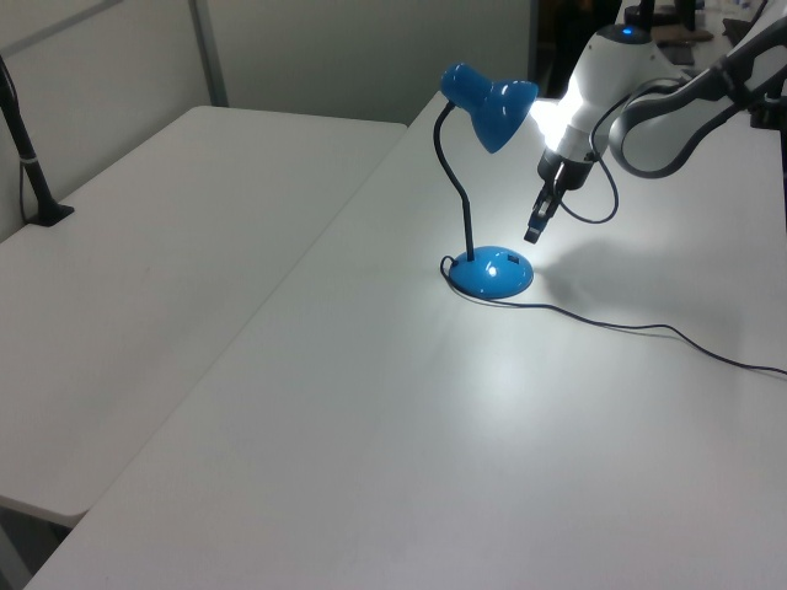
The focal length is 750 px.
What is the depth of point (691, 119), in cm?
89.1
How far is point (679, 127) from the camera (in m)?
0.898
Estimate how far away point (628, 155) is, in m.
0.935
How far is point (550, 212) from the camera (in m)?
1.161
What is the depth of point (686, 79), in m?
0.983
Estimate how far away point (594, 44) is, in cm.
97.2
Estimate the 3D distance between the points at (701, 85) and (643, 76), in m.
0.118
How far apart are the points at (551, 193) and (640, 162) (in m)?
0.193
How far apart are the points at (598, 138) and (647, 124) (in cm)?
12.9
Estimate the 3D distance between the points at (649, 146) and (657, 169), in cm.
3.3
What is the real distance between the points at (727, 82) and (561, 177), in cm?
27.8
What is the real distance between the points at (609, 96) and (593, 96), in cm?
2.0
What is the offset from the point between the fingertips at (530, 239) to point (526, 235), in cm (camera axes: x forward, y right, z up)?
-1.0, -0.8, 0.5
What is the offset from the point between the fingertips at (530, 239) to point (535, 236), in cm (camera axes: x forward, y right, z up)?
-2.3, 0.4, 0.2
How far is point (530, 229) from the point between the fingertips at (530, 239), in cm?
3.1
